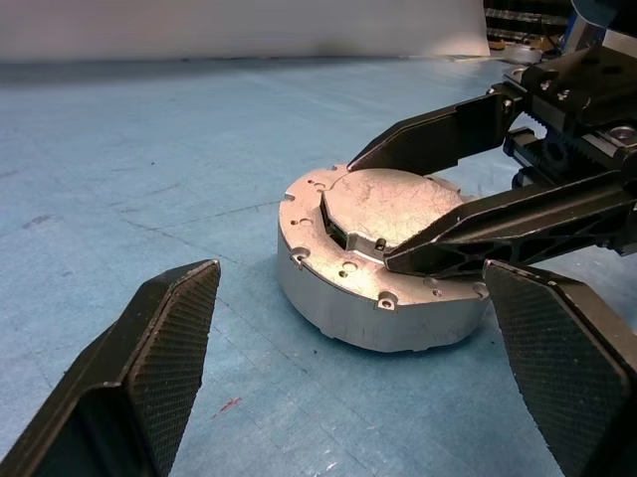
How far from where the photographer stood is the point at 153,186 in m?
0.242

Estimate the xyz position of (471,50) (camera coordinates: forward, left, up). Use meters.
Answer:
(0.999, -0.396, 0.499)

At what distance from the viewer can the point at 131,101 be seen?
389 mm

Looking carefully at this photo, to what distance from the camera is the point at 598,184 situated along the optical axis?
11.8 centimetres

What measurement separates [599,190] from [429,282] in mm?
59

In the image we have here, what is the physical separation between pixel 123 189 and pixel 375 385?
187 millimetres

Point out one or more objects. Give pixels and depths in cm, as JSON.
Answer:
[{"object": "lid", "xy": [397, 205], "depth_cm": 15.5}, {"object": "motor housing", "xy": [378, 317], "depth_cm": 13.3}]

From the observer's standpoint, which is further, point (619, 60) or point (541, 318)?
point (619, 60)

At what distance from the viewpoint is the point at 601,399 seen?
0.204 feet

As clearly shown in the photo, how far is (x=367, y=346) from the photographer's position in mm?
141

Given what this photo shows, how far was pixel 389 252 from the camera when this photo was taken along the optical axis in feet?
0.442

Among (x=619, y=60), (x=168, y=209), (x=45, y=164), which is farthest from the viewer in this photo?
(x=45, y=164)

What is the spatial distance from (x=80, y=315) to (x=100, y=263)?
1.31 inches

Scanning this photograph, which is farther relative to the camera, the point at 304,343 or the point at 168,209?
the point at 168,209

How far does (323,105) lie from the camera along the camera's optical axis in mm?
451

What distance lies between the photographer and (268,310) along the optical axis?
16.1cm

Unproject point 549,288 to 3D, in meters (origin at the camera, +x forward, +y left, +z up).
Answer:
(0.076, -0.045, -0.009)

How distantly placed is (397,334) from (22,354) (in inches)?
5.02
